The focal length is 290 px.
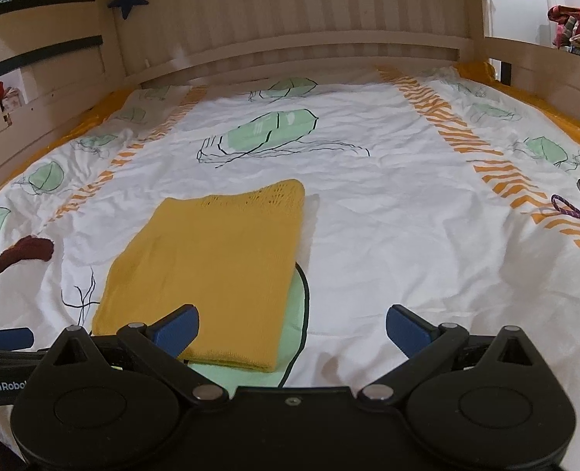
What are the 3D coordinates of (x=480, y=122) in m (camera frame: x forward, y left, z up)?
(0.535, -0.447, 0.270)

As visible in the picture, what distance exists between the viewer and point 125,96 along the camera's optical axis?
1102 mm

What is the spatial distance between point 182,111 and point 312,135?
669 millimetres

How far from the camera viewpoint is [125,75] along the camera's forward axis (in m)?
1.22

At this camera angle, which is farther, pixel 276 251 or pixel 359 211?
pixel 359 211

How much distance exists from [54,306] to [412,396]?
15.39 inches

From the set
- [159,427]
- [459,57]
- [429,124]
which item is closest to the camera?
[159,427]

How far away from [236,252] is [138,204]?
28.7 cm

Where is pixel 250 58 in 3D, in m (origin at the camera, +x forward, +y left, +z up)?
(1.202, 0.193, 0.858)

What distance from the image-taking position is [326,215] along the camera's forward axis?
0.32 m

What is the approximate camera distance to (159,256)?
0.900 feet

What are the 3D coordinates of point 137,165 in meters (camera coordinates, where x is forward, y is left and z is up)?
(0.613, 0.366, 0.171)

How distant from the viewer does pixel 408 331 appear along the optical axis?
101mm

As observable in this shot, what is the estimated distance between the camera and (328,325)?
216 millimetres

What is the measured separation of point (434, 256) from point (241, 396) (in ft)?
0.81

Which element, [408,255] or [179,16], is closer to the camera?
[408,255]

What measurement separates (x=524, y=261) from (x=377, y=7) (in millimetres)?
1364

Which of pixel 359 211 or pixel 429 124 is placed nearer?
pixel 359 211

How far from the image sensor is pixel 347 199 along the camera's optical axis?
343mm

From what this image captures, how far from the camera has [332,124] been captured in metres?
0.59

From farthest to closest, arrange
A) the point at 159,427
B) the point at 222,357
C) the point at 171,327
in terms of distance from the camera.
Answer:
1. the point at 222,357
2. the point at 171,327
3. the point at 159,427

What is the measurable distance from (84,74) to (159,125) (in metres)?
0.62

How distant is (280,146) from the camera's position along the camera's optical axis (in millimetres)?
549
